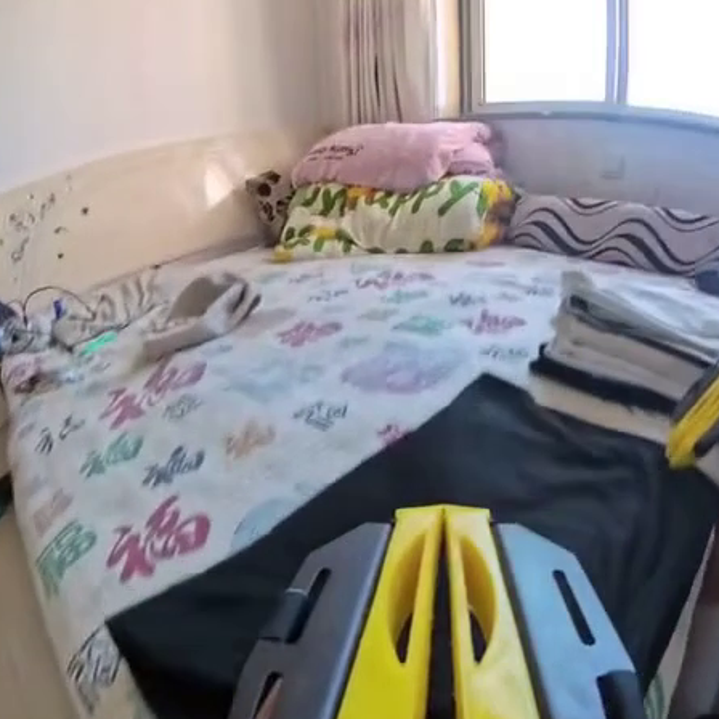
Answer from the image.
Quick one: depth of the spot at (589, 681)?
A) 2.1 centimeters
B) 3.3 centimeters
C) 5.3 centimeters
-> C) 5.3 centimeters
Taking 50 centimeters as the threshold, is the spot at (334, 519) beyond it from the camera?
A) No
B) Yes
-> A) No
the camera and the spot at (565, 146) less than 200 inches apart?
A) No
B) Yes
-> B) Yes
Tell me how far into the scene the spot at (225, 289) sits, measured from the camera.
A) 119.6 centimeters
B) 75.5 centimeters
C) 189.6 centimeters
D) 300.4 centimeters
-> A) 119.6 centimeters
